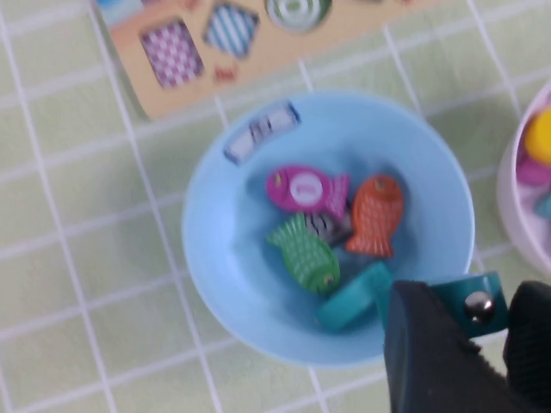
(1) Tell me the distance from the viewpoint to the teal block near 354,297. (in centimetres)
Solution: It's about 23.1 centimetres away.
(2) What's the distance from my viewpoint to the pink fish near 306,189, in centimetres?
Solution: It's roughly 24.7 centimetres from the lens.
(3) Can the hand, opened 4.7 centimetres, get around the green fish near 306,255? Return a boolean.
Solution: True
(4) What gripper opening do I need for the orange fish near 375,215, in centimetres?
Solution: I'd estimate 2.3 centimetres.
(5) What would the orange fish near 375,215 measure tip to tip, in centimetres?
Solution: Somewhere around 3.9 centimetres.
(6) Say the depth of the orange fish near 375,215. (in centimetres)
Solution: Around 24.4 centimetres.
